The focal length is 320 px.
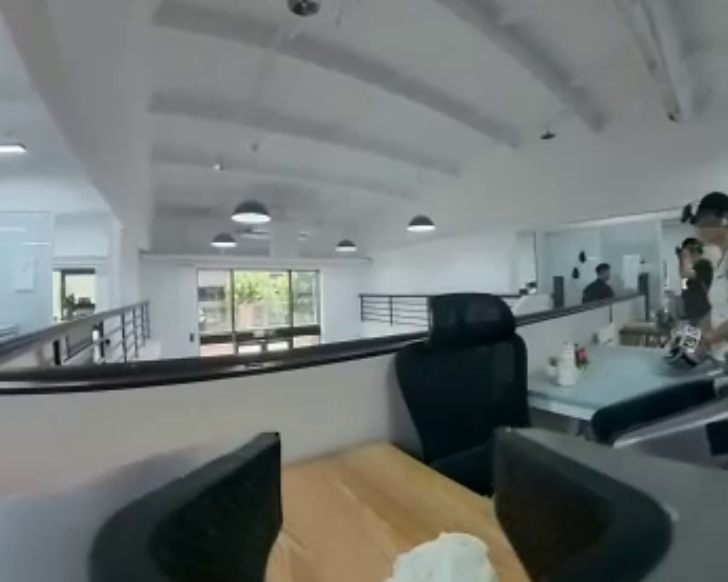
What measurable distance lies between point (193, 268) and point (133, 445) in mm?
6418

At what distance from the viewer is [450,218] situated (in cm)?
653.3

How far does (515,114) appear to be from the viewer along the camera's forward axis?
4.210 metres

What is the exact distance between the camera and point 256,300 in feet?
20.691

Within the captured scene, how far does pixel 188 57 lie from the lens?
2.845m

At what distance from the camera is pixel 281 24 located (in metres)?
2.589

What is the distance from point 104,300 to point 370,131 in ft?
16.421

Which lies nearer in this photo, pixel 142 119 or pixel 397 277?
pixel 142 119

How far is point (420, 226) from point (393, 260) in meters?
1.188

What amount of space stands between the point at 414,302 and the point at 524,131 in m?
3.801

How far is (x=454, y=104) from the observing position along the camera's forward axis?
161.85 inches

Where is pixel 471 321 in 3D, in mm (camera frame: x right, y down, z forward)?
(351, 102, 1002)

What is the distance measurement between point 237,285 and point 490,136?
5.422 meters

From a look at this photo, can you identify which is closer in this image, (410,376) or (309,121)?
(410,376)

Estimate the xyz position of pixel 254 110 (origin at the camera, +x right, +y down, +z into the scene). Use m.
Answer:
(-1.609, -2.570, 4.117)

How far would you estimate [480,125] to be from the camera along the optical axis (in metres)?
4.464

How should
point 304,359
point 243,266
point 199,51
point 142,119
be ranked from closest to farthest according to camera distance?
point 304,359, point 199,51, point 142,119, point 243,266

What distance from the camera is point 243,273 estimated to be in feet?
20.499

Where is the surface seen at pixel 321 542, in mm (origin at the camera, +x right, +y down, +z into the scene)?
(-80, 436, 470)

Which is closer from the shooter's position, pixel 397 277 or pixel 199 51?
pixel 199 51

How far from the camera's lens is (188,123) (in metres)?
3.985

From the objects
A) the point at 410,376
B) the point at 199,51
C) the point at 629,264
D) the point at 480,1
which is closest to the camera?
the point at 410,376

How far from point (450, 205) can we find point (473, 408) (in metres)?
6.177
